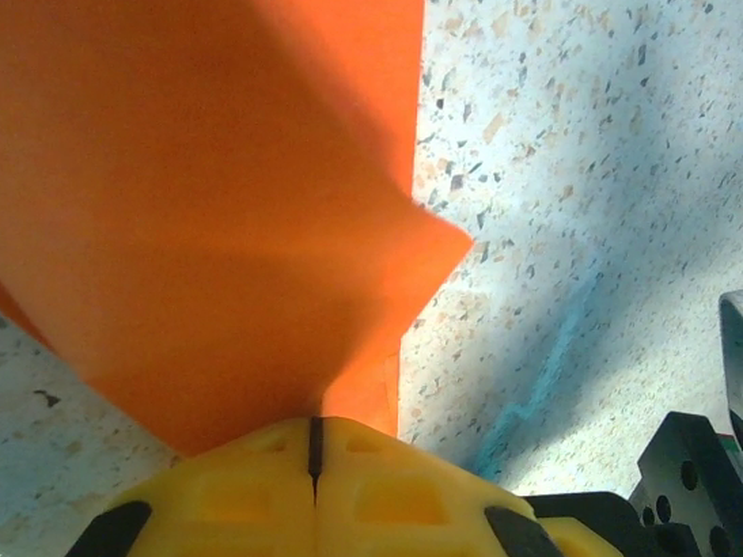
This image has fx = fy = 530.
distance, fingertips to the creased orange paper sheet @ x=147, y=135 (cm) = 6.2
